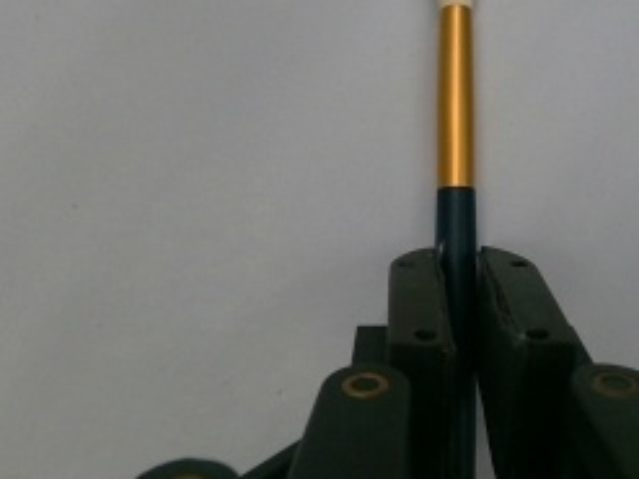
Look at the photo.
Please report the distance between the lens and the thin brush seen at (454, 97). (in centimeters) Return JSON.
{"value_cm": 10.6}
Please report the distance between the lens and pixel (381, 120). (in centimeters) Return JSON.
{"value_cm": 11.4}
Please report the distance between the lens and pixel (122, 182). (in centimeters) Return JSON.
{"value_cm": 12.4}
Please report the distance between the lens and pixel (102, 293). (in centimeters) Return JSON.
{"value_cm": 12.3}
